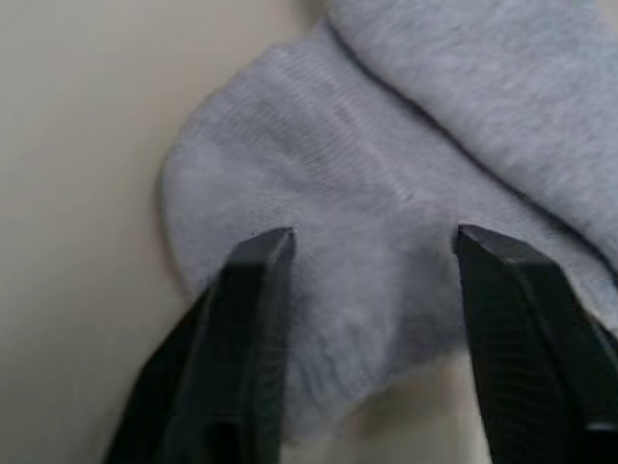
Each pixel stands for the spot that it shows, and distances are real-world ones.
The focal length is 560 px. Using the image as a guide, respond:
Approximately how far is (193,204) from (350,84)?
4.3 cm

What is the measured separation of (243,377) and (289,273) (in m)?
0.03

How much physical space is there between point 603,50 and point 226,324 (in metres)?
0.11

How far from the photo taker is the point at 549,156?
4.31 inches

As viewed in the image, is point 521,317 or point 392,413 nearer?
point 521,317

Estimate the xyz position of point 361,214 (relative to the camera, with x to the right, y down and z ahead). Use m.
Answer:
(0.010, -0.003, 0.106)

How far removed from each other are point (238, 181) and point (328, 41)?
42 mm

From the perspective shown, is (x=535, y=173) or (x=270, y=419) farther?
(x=535, y=173)

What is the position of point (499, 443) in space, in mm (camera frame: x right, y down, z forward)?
(26, 29, 74)

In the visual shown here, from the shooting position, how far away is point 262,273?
74 millimetres

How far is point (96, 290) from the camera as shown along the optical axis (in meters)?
0.10

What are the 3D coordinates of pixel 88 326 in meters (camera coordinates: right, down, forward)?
(-0.039, 0.017, 0.101)

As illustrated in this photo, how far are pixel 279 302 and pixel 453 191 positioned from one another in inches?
1.97

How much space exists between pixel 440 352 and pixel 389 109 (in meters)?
0.05

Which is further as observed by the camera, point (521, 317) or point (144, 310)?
point (144, 310)

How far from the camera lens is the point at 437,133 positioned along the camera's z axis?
117 millimetres

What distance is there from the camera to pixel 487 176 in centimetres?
11.4

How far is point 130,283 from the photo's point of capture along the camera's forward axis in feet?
0.35

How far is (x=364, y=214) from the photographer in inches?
4.16

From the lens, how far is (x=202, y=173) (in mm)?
105

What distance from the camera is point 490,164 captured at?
112mm
